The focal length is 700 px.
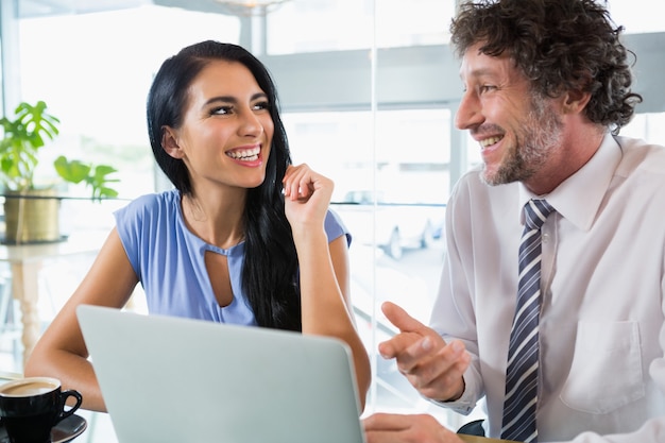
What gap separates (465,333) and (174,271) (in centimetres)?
72

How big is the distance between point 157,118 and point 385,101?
1.33 metres

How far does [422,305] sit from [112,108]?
1784 mm

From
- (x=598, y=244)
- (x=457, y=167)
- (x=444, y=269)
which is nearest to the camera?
(x=598, y=244)

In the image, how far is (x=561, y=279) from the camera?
1438 mm

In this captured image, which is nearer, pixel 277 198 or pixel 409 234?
pixel 277 198

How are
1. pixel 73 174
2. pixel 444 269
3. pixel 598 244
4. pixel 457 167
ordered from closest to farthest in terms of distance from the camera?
pixel 598 244 < pixel 444 269 < pixel 457 167 < pixel 73 174

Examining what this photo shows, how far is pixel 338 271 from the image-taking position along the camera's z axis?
1.66 meters

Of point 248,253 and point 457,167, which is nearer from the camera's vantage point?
point 248,253

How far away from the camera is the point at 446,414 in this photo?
298 centimetres

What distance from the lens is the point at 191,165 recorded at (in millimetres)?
1813

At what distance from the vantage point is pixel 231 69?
5.69ft

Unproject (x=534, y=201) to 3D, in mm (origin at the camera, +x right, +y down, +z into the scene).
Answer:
(426, -42, 1481)

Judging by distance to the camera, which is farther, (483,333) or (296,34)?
(296,34)

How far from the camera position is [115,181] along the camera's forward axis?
346 cm

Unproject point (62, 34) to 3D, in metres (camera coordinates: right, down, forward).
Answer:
(-1.35, -0.94, 3.53)

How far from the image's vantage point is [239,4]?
3178 millimetres

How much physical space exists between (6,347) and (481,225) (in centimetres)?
320

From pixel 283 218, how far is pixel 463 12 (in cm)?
65

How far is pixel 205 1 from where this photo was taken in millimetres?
3221

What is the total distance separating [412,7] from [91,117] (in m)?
1.69

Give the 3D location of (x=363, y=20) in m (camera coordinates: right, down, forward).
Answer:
(0.13, -0.84, 2.95)

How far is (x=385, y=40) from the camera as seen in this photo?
2.91 meters
